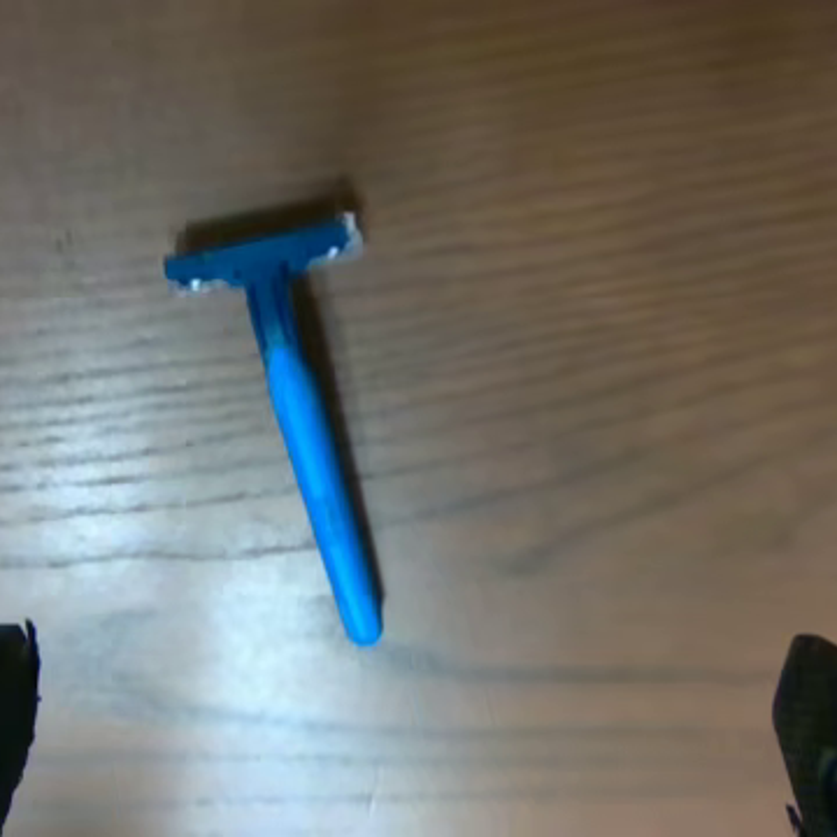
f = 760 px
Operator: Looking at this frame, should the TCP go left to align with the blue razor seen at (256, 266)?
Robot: Yes.
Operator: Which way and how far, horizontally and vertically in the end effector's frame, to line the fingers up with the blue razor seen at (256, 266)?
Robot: Left by 32 millimeters; up by 33 millimeters.
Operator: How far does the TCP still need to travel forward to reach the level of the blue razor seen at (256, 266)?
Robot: Roughly 89 millimeters.
